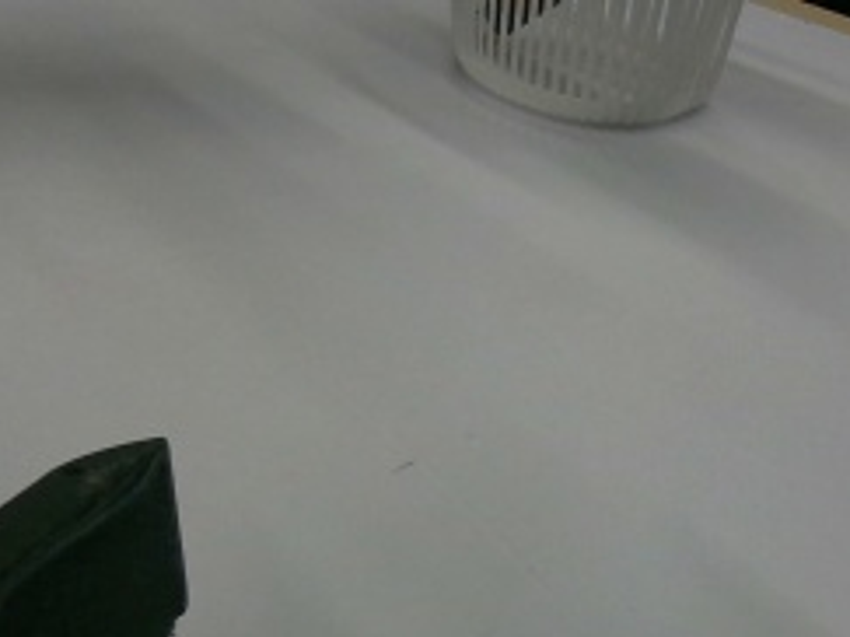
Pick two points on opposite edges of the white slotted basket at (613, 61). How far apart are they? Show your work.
Real size ≈ 11.2 cm
Edge pixels: (463, 63), (722, 63)
Apparent size = 722 - 463 = 259 px
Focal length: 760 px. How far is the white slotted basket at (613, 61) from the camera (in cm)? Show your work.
Depth = focal length · real size / apparent size = 760 · 11.2 / 259 = 32.9 cm
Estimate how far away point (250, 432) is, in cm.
19.5
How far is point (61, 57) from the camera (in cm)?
35.6
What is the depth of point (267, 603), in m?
0.16
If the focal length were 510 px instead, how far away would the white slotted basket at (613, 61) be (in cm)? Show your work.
Depth = focal length · real size / apparent size = 510 · 11.2 / 259 = 22.1 cm
